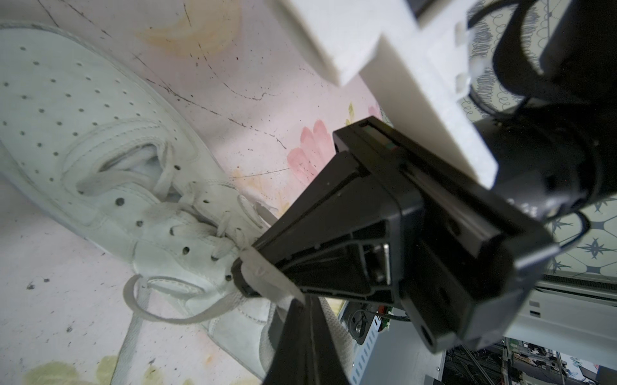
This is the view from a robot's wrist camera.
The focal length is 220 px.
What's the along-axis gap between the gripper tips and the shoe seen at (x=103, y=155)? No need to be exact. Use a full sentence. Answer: To be level with the shoe seen at (x=103, y=155), the gripper must still advance 4 centimetres.
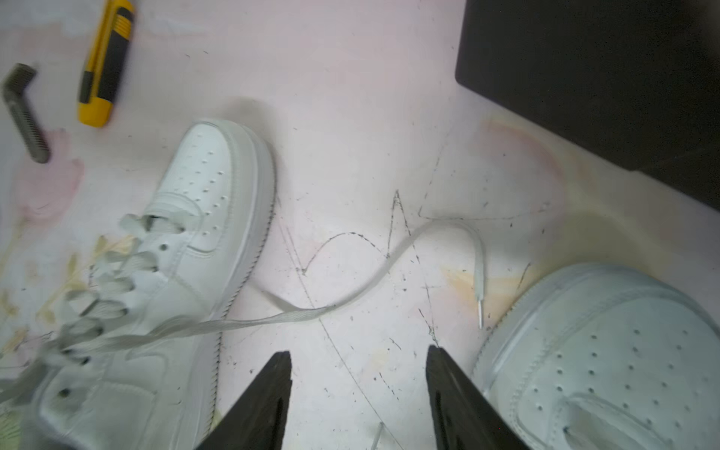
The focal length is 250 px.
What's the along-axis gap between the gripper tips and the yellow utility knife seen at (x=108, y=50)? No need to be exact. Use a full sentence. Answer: To be level with the yellow utility knife seen at (x=108, y=50), the gripper must still advance 25 centimetres.
